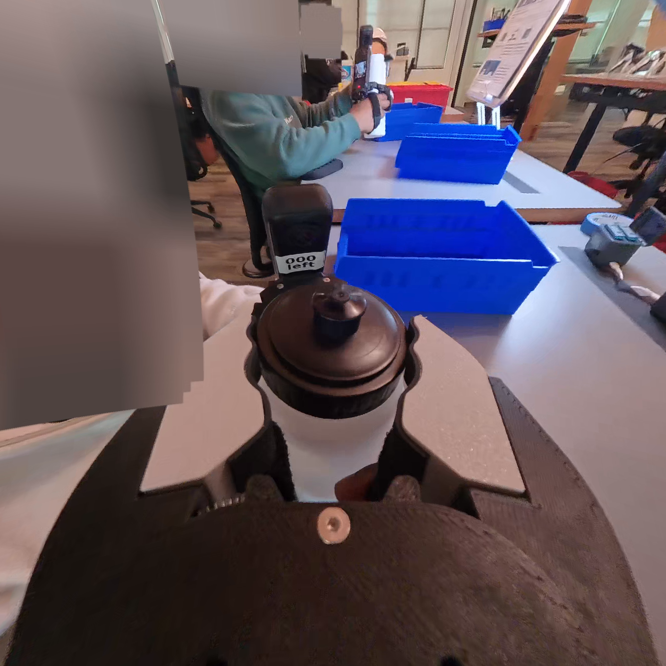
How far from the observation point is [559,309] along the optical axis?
0.441 m

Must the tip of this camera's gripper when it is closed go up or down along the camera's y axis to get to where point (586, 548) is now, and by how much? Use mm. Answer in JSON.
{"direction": "down", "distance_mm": 48}

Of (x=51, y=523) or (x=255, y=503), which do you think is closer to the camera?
(x=255, y=503)

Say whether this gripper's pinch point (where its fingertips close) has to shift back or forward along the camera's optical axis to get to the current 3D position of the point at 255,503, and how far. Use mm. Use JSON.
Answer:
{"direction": "back", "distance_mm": 91}

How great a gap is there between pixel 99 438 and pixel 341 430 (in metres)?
0.209

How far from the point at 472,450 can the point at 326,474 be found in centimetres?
24.0

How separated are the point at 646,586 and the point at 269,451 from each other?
333 millimetres

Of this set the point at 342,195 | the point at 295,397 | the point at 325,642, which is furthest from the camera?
the point at 342,195

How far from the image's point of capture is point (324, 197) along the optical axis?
17.7 cm

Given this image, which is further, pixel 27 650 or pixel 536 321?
pixel 536 321

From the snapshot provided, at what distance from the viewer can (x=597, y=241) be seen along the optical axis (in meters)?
0.527

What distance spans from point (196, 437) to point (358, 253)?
54.6 cm

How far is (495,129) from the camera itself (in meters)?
0.820

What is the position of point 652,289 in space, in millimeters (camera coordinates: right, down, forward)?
(538, -73, 471)

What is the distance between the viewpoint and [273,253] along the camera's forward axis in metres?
0.213

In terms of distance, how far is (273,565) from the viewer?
4.5 cm

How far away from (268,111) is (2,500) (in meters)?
0.926

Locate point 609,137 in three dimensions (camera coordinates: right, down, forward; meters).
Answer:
(3.419, -2.423, 3.458)

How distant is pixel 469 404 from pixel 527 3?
1.297 meters

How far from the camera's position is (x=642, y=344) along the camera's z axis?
15.22 inches

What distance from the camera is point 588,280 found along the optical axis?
0.493 m

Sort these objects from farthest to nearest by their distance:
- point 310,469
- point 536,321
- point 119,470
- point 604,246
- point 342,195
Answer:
point 342,195 → point 604,246 → point 536,321 → point 310,469 → point 119,470

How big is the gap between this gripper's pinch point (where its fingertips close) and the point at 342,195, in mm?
668

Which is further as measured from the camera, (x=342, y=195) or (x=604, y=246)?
(x=342, y=195)

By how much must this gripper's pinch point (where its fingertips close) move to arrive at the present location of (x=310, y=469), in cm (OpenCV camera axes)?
(-2.0, 14.5, 13.6)

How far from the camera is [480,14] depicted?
4.463m

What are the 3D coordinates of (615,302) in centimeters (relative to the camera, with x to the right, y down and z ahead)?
(45.5, -4.8, 45.0)
